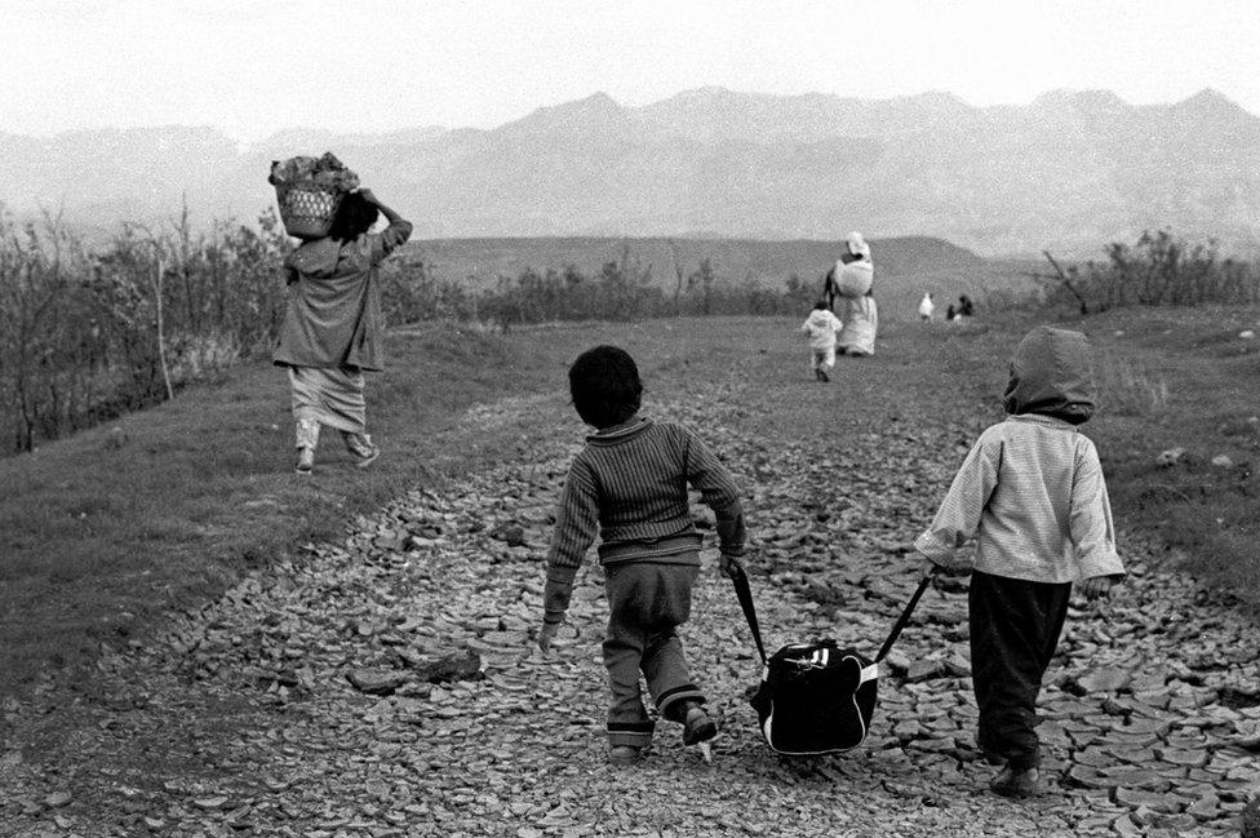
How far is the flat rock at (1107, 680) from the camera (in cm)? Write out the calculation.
Edge pixels: (1075, 682), (1131, 677)
Physical span ≈ 29.9 cm
Apparent span = √((1131 − 1075)² + (682 − 677)²) = 56 px
Focal length ≈ 1270 px
Distance = focal length × physical span ÷ apparent span = 1270 × 29.9 ÷ 56 = 678.1 cm
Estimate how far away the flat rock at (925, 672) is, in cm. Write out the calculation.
Edge pixels: (906, 674), (944, 666)
Physical span ≈ 21.5 cm
Apparent span = √((944 − 906)² + (674 − 666)²) = 39 px
Distance = focal length × physical span ÷ apparent span = 1270 × 21.5 ÷ 39 = 700.1 cm
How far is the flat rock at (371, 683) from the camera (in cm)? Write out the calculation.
Edge pixels: (344, 675), (406, 682)
Physical span ≈ 34.0 cm
Apparent span = √((406 − 344)² + (682 − 675)²) = 62 px
Distance = focal length × physical span ÷ apparent span = 1270 × 34.0 ÷ 62 = 696.5 cm
